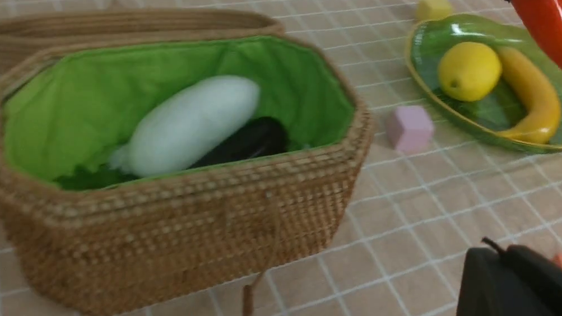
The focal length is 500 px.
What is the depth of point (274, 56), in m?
0.445
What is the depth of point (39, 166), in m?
0.362
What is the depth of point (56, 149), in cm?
38.5
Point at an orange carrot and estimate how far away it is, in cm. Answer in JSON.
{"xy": [538, 3], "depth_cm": 33.4}
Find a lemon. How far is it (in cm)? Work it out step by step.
Pixel: (470, 66)
Endpoints: (446, 94), (491, 48)
Size in the image = √((491 - 446)² + (94 - 48)²) = 64 px
Actual size ≈ 7.4 cm
Depth = focal length × actual size / size in the image = 500 × 7.4 / 64 = 57.8 cm
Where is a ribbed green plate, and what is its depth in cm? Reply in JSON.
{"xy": [488, 115], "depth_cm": 63.1}
